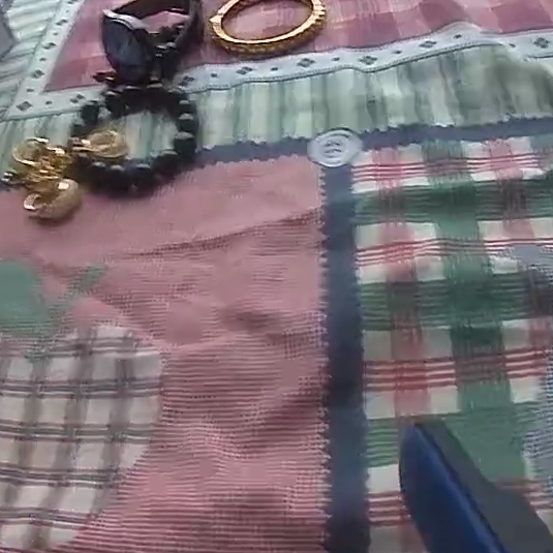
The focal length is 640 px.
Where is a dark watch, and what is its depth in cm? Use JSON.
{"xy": [145, 53], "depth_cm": 32.7}
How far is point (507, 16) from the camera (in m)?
0.297
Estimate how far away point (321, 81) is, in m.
0.305
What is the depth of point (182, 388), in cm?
22.1
